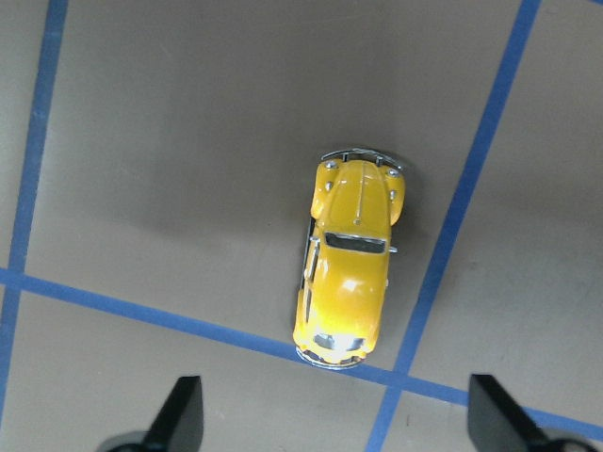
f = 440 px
Question: The car: how do the jaws need to move on all three axes to get there? No need to be exact.
Answer: 2 cm right / 7 cm up / 6 cm forward

